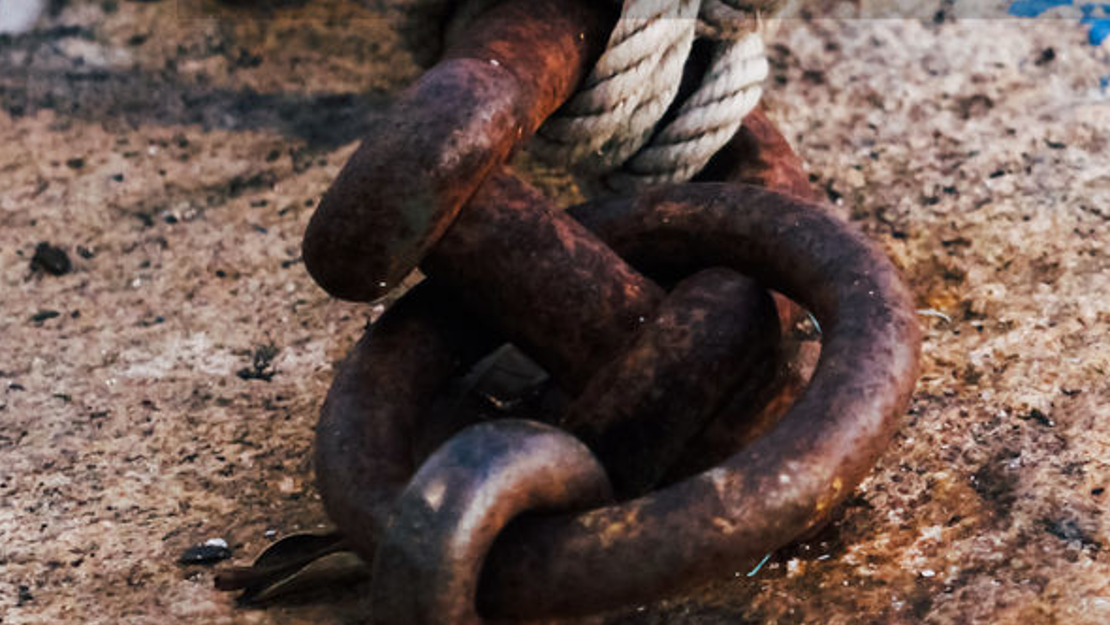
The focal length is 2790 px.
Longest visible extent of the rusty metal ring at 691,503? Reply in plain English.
At its longest, the rusty metal ring at 691,503 measures roughly 0.120 m.

